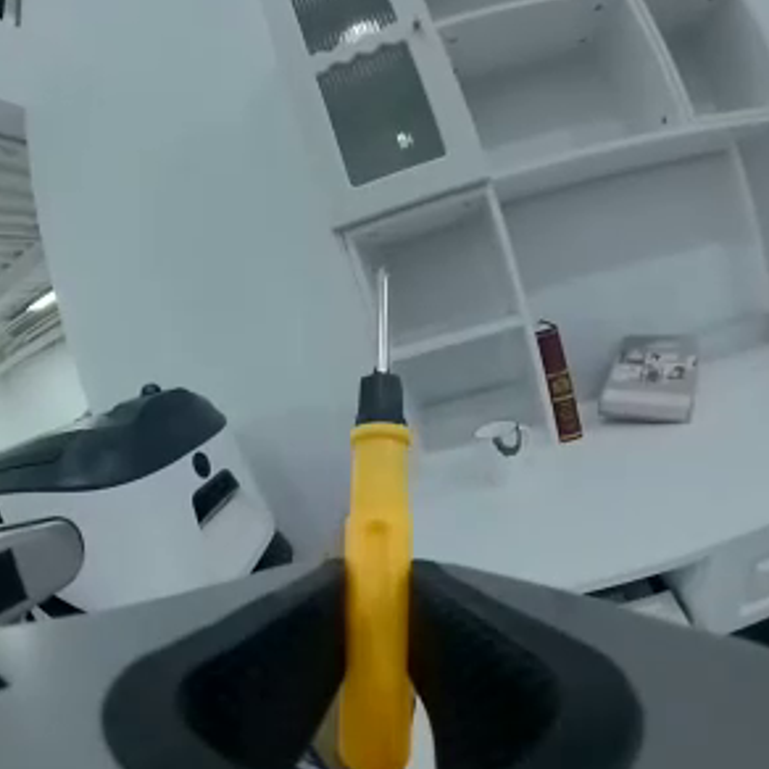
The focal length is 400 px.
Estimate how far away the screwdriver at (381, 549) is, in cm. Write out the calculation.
Actual size ≈ 1.9 cm
Opposite edges: (343, 549), (412, 549)
Size in pixels = 412 - 343 = 69 px
Depth = focal length * actual size / size in pixels = 400 * 1.9 / 69 = 11.0 cm
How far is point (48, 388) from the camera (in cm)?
378.4
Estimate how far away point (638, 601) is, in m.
0.426
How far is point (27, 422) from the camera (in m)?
4.000
